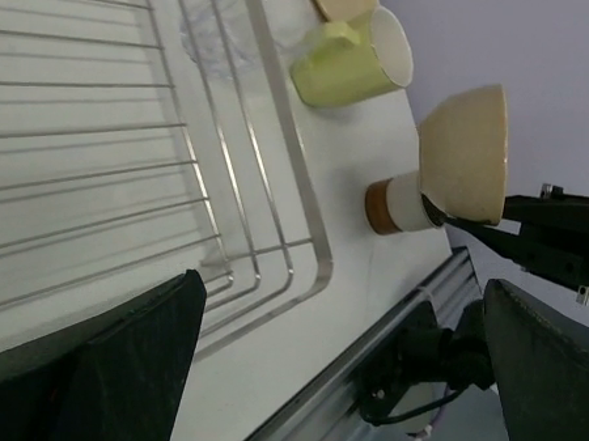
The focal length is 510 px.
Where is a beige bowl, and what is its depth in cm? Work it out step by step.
Location: (464, 131)
Opposite edges: (463, 92), (463, 217)
Span in pixels = 217 − 92 = 125 px
True span ≈ 9.8 cm
Depth = focal length × true span ÷ span in pixels = 510 × 9.8 ÷ 125 = 40.0 cm
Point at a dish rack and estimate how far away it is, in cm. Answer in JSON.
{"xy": [111, 169], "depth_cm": 36.2}
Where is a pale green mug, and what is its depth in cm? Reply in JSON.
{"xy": [356, 59], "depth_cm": 49.5}
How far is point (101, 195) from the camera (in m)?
0.352
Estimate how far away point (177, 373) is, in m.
0.130
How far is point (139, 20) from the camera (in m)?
0.403
